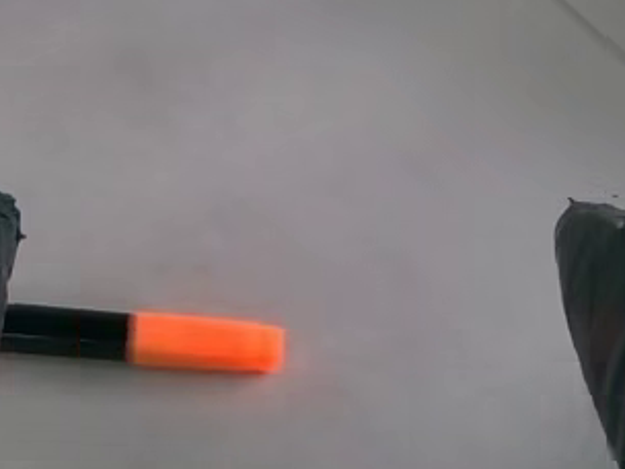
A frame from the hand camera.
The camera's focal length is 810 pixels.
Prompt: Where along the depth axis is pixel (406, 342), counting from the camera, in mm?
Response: 196 millimetres from the camera.

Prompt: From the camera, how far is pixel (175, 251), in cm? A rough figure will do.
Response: 20 centimetres.

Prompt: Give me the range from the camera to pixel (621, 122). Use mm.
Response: Roughly 247 millimetres.

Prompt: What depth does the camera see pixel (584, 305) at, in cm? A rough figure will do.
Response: The depth is 10 centimetres.

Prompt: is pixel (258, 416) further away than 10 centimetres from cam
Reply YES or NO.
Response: YES

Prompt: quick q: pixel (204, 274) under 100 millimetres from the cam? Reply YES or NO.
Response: NO

